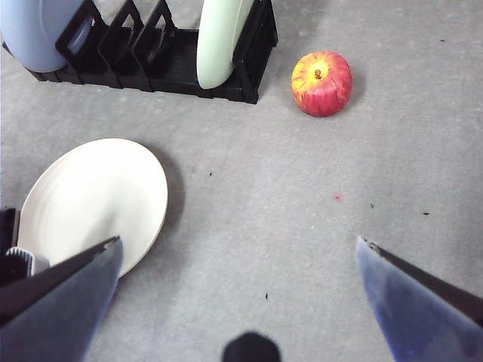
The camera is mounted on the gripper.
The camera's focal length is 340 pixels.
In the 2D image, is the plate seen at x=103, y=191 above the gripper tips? Yes
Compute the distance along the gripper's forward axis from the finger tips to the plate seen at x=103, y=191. 302 mm
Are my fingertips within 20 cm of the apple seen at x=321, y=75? No
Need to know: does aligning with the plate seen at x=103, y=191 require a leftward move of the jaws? Yes
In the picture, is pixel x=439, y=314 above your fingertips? No
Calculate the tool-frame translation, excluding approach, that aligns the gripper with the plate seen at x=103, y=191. Left by 191 mm and down by 106 mm
